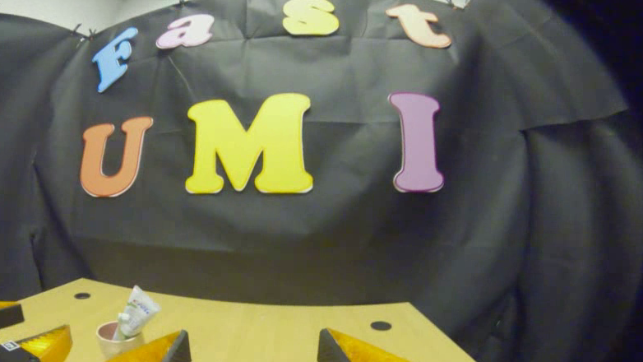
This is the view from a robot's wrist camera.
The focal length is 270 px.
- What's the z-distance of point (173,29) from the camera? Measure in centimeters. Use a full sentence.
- From the viewpoint of this photo, point (173,29) is 77.4 centimeters away.
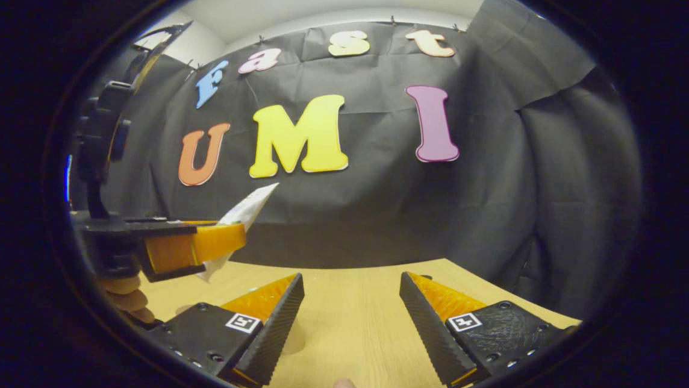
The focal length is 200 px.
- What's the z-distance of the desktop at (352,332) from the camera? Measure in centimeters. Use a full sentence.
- From the viewpoint of this photo, the desktop at (352,332) is 24.8 centimeters away.
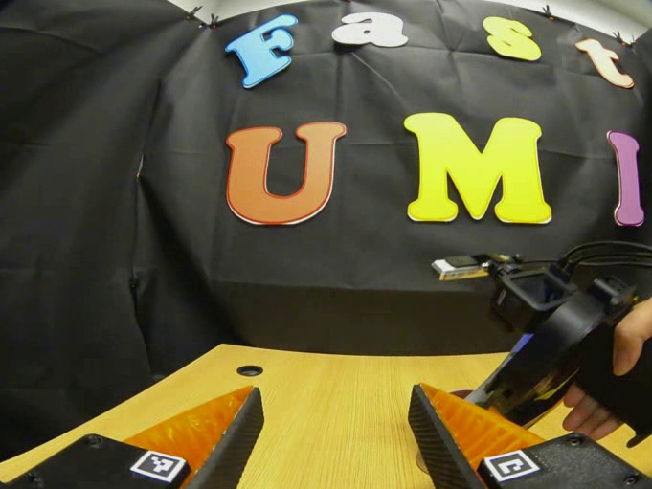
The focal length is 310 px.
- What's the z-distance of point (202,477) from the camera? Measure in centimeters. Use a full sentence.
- From the viewpoint of this photo, point (202,477) is 6.1 centimeters away.
